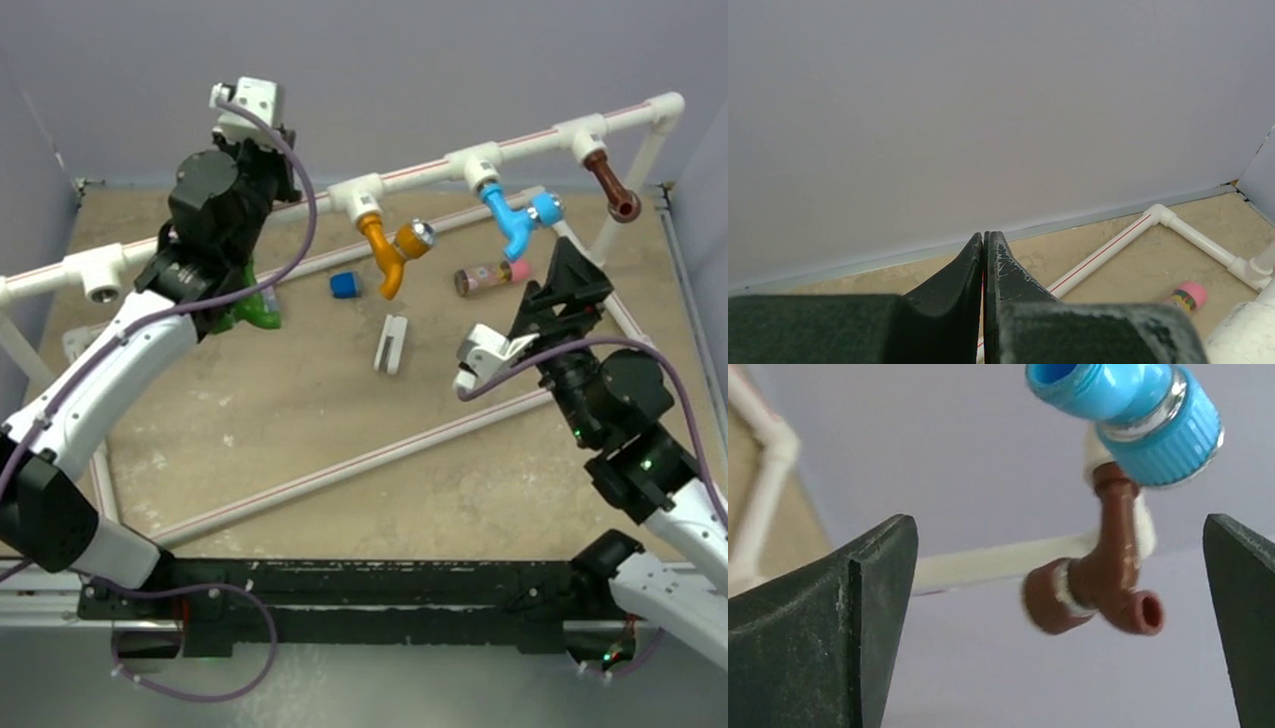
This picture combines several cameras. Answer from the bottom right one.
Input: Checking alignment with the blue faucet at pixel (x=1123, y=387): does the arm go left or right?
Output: Pretty sure it's right.
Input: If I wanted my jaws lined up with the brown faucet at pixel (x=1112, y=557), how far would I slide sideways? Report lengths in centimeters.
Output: 2.5 centimeters right, more or less.
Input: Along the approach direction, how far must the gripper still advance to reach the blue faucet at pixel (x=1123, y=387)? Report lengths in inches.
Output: Approximately 0.9 inches.
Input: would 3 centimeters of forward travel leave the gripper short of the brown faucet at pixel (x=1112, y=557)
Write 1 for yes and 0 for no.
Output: 1
